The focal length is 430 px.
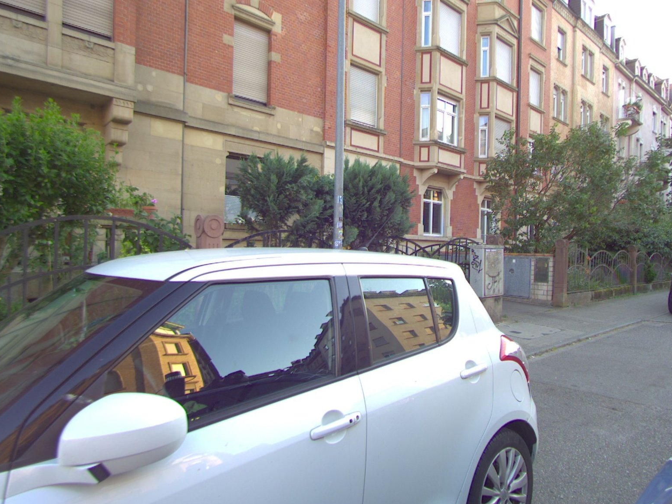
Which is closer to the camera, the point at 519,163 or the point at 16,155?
the point at 16,155

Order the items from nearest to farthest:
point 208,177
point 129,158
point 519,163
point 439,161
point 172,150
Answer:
point 129,158
point 172,150
point 208,177
point 519,163
point 439,161

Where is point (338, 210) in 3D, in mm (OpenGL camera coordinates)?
(39, 562, -6015)

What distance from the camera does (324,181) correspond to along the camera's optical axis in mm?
6392

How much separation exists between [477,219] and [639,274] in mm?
6454

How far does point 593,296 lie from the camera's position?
41.8 feet

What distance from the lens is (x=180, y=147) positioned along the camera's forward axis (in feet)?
34.3

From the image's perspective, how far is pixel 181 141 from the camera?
1045cm

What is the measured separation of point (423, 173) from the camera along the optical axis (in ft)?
55.7

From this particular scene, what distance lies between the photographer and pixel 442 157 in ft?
55.2

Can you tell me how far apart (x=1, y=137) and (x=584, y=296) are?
13252mm

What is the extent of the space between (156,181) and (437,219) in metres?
12.2

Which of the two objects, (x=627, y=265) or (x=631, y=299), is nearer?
(x=631, y=299)

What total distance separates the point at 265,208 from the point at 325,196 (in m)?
0.95

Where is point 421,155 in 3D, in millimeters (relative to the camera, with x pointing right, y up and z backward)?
(3311, 3619, -16669)

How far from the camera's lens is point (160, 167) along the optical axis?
10140mm

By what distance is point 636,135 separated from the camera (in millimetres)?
34016

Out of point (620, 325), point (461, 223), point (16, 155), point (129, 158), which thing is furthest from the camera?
point (461, 223)

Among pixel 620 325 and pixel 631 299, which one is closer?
pixel 620 325

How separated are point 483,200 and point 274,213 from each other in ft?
53.0

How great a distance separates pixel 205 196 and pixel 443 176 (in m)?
10.5

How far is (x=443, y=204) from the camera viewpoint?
18.3m

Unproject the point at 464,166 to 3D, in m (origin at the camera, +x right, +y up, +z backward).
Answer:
(5.63, 3.58, -18.75)
